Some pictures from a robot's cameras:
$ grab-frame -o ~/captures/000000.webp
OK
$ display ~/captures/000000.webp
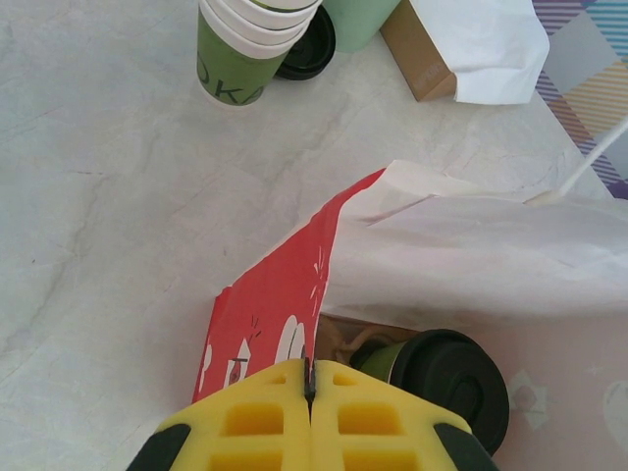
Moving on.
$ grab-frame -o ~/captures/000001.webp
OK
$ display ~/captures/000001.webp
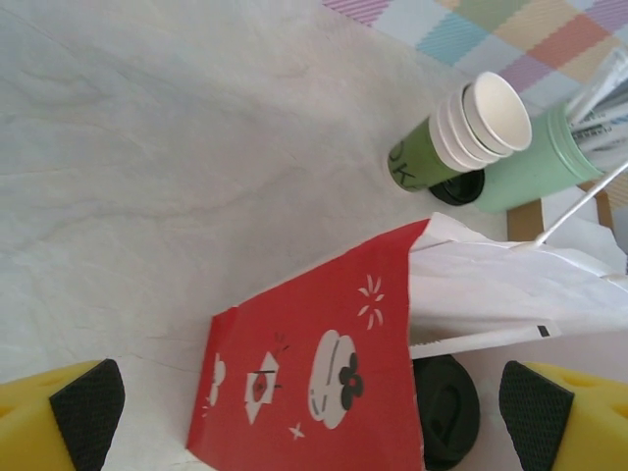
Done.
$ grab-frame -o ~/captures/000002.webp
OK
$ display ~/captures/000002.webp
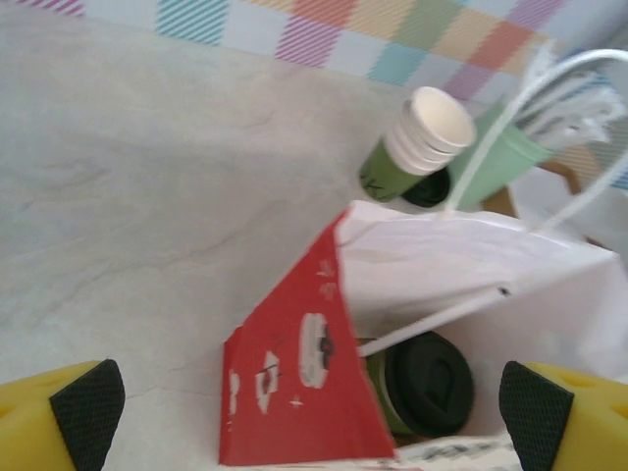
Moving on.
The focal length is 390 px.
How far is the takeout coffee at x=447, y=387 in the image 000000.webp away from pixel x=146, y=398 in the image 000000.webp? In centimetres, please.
21.4 cm
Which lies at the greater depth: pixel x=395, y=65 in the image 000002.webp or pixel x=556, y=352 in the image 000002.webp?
pixel x=395, y=65 in the image 000002.webp
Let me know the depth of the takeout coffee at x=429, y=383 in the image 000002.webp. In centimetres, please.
31.2 cm
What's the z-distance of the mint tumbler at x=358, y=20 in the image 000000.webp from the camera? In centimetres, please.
40.7 cm
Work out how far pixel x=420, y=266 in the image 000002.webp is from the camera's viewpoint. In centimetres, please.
27.0 cm
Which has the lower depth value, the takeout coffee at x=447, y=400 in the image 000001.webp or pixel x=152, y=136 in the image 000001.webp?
the takeout coffee at x=447, y=400 in the image 000001.webp
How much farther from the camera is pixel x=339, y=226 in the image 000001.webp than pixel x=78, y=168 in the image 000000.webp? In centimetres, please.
13.4 cm
